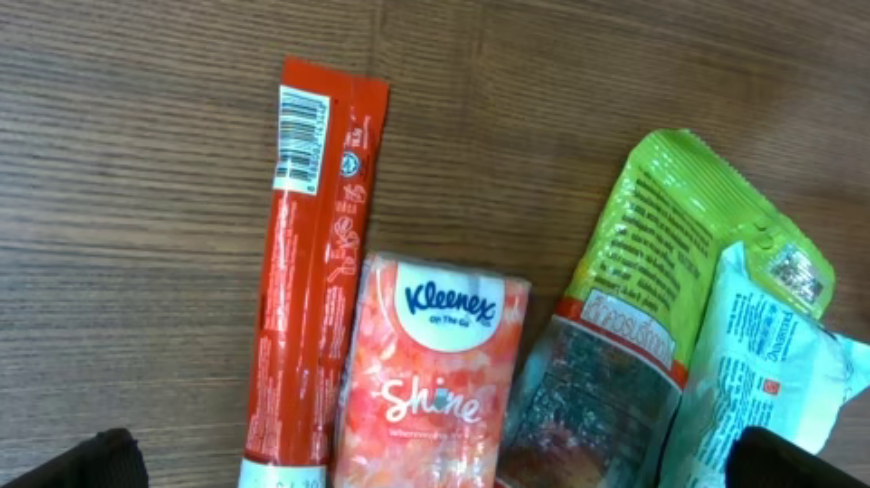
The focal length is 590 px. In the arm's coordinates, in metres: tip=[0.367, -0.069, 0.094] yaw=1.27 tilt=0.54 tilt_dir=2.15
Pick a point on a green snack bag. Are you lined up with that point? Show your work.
Green snack bag: pixel (601, 384)
Where the gripper would land: (328, 345)
Gap right in the picture ~ 0.093 m
Gap up in the picture ~ -0.017 m
Picture right, in the arm's axes = (cos(yaw), sin(yaw)) = (cos(1.27), sin(1.27)) = (0.296, 0.955)
Picture up, in the arm's axes = (-sin(yaw), cos(yaw)) = (-0.955, 0.296)
Move = gap right * picture right + gap up * picture up = 0.093 * (0.296, 0.955) + (-0.017) * (-0.955, 0.296) = (0.044, 0.084) m
New position = tip + move = (0.367, -0.069) + (0.044, 0.084) = (0.411, 0.015) m
Distance to move = sqrt(0.044**2 + 0.084**2) = 0.095 m
Lined up (within 0.02 m)? 0.095 >= 0.02, so no
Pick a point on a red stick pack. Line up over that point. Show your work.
Red stick pack: pixel (331, 114)
Where the gripper would land: (328, 345)
Gap right in the picture ~ 0.002 m
Gap up in the picture ~ 0.073 m
Picture right, in the arm's axes = (cos(yaw), sin(yaw)) = (cos(1.27), sin(1.27)) = (0.296, 0.955)
Picture up, in the arm's axes = (-sin(yaw), cos(yaw)) = (-0.955, 0.296)
Move = gap right * picture right + gap up * picture up = 0.002 * (0.296, 0.955) + 0.073 * (-0.955, 0.296) = (-0.069, 0.024) m
New position = tip + move = (0.367, -0.069) + (-0.069, 0.024) = (0.298, -0.045) m
Distance to move = sqrt((-0.069)**2 + 0.024**2) = 0.073 m
Lined up already (within 0.02 m)? 0.073 >= 0.02, so no
